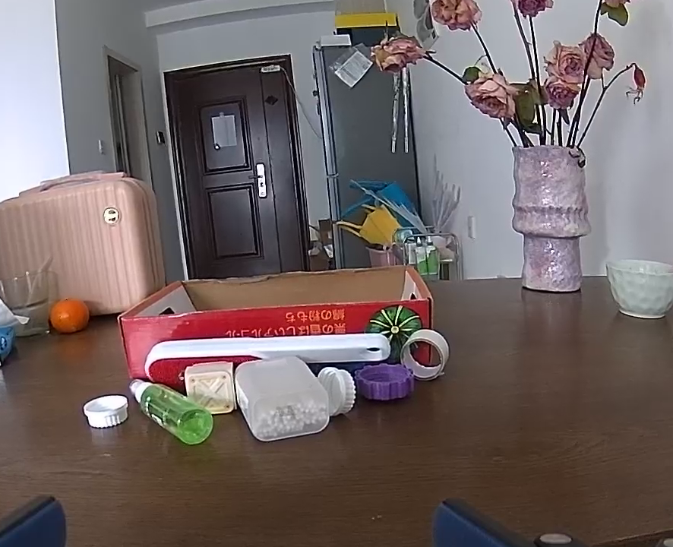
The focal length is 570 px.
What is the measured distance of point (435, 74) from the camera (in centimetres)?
259.2

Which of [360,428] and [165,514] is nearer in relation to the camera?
[165,514]

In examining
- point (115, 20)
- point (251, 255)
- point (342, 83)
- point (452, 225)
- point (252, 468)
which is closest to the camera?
point (252, 468)

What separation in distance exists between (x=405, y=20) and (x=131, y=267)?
2.738m

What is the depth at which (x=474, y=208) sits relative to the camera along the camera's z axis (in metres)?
2.209

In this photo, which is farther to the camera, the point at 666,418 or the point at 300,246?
the point at 300,246

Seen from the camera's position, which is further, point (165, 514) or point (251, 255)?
point (251, 255)

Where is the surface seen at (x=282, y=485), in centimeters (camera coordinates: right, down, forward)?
(-3.4, 13.9, 35.3)

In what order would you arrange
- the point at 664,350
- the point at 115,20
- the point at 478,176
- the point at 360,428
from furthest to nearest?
the point at 115,20 → the point at 478,176 → the point at 664,350 → the point at 360,428

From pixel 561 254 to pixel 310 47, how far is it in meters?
4.532

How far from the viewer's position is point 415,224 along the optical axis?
108.75 inches

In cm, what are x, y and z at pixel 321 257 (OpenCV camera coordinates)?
(-11.9, -13.3, 463.1)

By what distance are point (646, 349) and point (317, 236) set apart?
4265 mm

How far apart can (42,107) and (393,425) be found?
310.2 cm

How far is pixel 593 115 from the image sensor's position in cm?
105.8

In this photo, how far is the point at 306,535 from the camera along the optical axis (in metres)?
0.296

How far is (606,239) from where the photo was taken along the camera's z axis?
3.526 feet

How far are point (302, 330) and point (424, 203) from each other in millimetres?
2799

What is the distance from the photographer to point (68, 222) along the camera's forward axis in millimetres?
863

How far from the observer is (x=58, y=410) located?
50.2 cm

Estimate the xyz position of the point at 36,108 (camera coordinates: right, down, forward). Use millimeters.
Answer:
(-1643, -1008, 2803)

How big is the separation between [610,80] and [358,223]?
7.869 feet

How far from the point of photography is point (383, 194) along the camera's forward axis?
3009 mm
